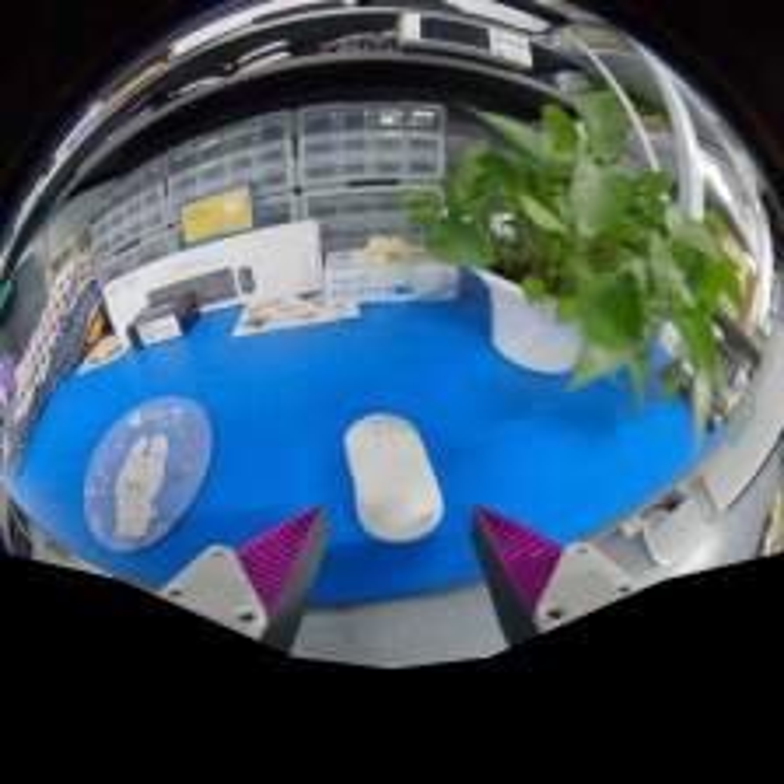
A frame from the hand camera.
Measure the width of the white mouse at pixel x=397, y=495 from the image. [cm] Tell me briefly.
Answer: Something like 5.5 cm.
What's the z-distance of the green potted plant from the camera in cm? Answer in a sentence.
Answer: The green potted plant sits about 15.9 cm away.
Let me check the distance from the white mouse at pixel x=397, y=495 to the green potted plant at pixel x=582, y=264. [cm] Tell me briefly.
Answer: Looks like 19.9 cm.
